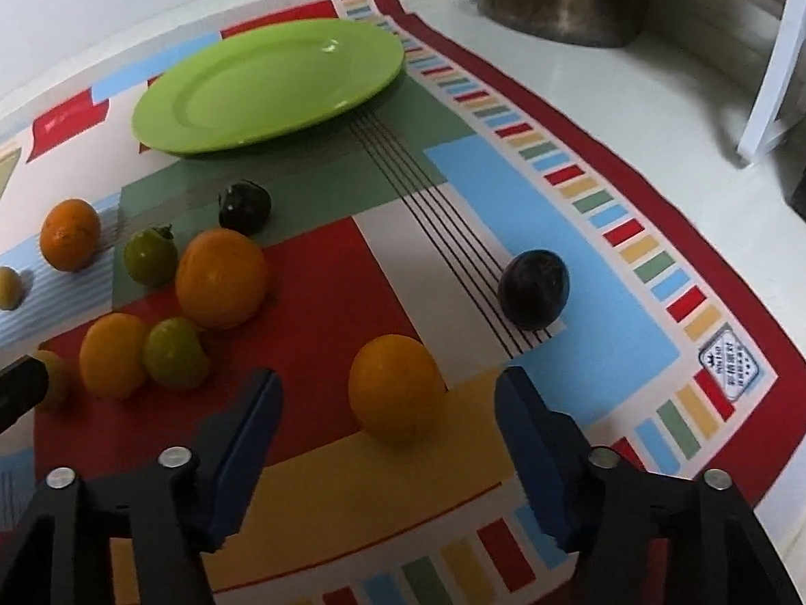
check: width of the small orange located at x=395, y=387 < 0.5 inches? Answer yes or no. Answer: No.
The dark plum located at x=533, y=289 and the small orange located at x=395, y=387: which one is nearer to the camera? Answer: The small orange is closer to the camera.
